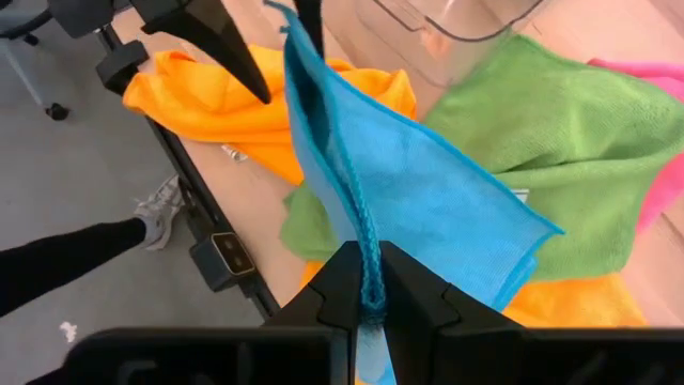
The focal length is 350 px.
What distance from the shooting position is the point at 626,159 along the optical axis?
0.26 meters

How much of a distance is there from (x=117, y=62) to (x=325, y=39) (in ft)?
0.77

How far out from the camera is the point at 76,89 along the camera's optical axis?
1.36m

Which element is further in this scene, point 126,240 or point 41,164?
point 41,164

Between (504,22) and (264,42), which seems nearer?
(504,22)

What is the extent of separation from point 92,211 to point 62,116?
40.2 centimetres

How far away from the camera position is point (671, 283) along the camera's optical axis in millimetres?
289

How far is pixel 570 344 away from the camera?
3.5cm

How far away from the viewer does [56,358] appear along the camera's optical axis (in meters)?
1.28

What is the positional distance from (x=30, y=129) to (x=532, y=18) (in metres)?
1.77

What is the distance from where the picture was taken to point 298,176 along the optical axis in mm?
336

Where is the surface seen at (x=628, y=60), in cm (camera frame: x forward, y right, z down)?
(31.0, 26.3, -12.2)

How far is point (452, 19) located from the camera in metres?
0.34

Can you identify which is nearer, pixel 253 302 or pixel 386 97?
pixel 386 97

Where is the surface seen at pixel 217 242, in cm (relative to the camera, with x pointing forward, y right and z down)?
(30.3, -10.7, 4.1)

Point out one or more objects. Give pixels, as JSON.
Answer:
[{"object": "blue towel", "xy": [428, 186]}]

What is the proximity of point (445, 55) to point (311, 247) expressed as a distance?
22.5 centimetres

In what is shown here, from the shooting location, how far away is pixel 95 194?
1307mm
